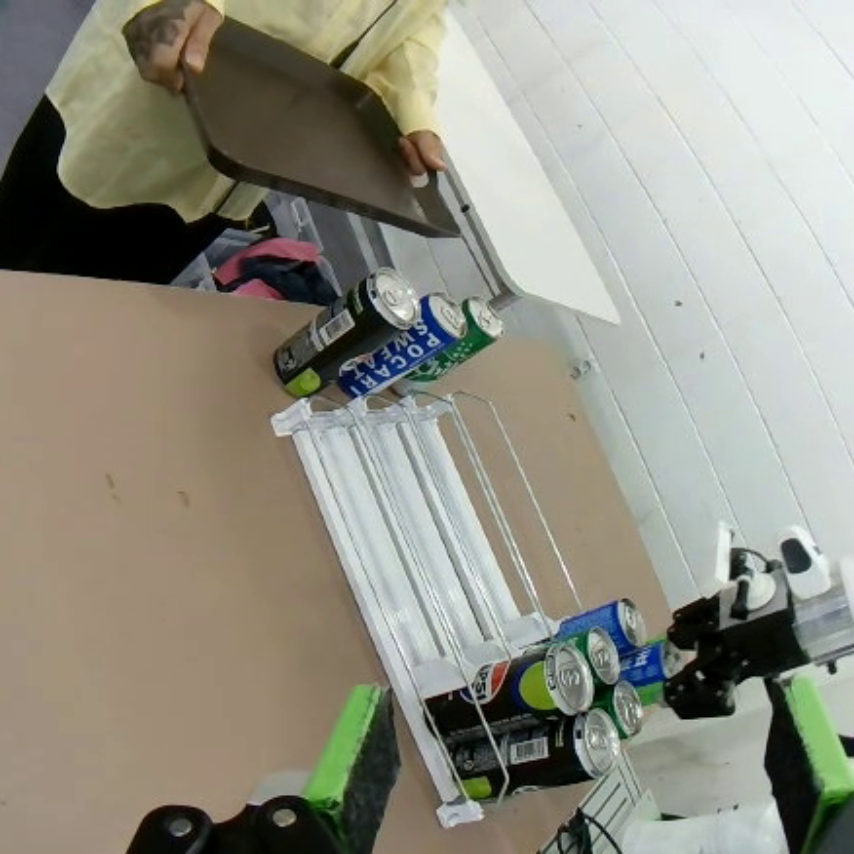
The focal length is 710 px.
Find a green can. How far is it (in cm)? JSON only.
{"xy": [486, 326], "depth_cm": 67.8}
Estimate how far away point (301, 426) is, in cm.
58.9
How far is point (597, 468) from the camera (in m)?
1.11
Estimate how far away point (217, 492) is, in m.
0.51
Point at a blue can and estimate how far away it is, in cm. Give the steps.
Pixel: (437, 330)
Opposite edges: (352, 396), (455, 307)
Span in pixels = √((455 − 352)² + (396 − 307)²) = 136 px
Actual span ≈ 12.7 cm
Depth = focal length × actual span ÷ span in pixels = 710 × 12.7 ÷ 136 = 66.3 cm
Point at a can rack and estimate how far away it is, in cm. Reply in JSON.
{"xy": [433, 595], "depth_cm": 64.8}
